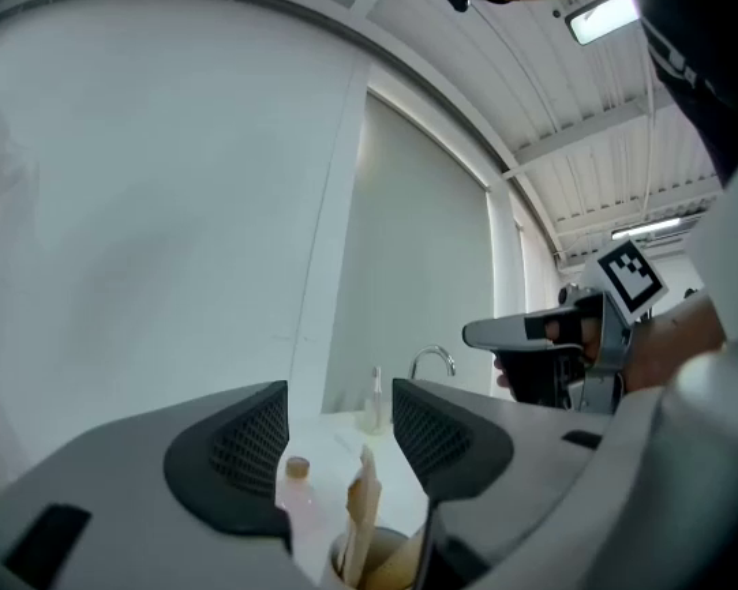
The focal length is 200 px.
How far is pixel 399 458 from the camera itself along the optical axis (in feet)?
1.448

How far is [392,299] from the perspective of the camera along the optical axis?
0.915 metres

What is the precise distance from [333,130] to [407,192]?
22.60 inches

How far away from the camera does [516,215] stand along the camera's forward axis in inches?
89.11

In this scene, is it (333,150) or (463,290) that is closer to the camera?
(333,150)

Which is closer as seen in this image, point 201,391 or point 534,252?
point 201,391

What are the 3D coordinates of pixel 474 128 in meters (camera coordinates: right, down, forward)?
(1.043, -1.549, 1.536)

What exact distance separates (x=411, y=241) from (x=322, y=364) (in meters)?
0.770

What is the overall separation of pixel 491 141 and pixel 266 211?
81.99 inches

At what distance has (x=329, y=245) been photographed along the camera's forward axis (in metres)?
0.564

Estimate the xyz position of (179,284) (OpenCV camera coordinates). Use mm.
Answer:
(-407, -18, 339)

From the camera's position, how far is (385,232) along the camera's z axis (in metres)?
0.936

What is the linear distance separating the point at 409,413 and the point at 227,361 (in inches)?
17.94

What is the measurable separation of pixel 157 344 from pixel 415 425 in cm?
51.2

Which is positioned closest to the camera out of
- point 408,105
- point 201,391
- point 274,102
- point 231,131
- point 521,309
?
point 201,391

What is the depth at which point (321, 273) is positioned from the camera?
54.2 centimetres

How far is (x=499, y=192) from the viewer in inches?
73.18

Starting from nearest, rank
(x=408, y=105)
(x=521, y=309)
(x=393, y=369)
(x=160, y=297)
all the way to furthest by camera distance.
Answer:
(x=160, y=297), (x=393, y=369), (x=408, y=105), (x=521, y=309)

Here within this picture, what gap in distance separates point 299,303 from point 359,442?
392 millimetres

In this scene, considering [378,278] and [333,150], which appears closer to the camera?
[333,150]

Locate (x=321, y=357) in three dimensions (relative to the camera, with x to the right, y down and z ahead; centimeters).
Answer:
(-12.2, 16.5, 51.8)

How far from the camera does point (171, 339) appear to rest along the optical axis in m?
0.320

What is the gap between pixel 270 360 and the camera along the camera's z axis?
1.456 feet
